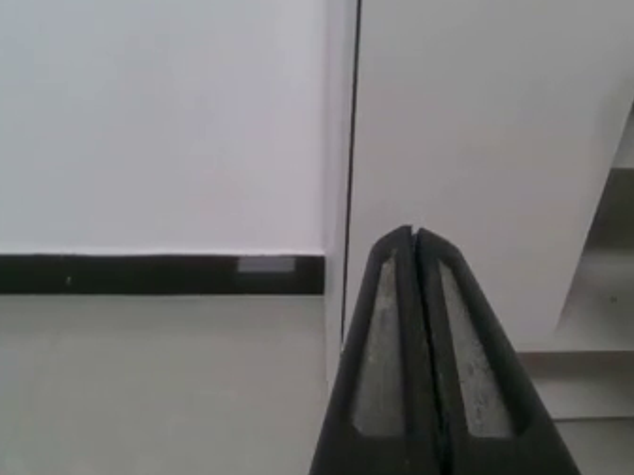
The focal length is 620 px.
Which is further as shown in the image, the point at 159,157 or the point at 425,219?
the point at 159,157

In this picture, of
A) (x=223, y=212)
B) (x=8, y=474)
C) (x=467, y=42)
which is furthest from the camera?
(x=223, y=212)

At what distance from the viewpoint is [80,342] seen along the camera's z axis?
893 mm

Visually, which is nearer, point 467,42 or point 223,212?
point 467,42

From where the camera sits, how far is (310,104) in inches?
32.55

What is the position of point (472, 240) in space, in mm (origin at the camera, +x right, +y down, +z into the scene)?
(160, 3, 621)

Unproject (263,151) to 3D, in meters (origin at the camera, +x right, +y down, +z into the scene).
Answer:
(-0.072, -0.116, 0.863)

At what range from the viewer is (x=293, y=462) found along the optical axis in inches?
29.64

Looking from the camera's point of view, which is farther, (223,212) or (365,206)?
(223,212)

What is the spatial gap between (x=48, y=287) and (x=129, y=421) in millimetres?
277

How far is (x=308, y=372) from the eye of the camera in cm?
86.1

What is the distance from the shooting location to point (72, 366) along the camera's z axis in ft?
2.827

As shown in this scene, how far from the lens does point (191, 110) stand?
2.722 ft

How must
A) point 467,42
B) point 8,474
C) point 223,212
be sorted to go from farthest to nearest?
point 223,212
point 8,474
point 467,42

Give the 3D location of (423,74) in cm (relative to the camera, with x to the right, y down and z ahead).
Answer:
(9.0, -13.6, 52.1)

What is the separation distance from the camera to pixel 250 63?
2.618 ft

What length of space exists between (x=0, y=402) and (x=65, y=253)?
22.7 centimetres

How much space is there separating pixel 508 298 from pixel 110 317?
581 mm

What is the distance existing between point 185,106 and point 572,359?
2.060 feet

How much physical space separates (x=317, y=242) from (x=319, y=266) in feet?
0.128

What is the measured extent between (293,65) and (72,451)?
0.554 m

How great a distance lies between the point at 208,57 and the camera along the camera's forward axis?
0.793m

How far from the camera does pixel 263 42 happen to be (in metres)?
0.784
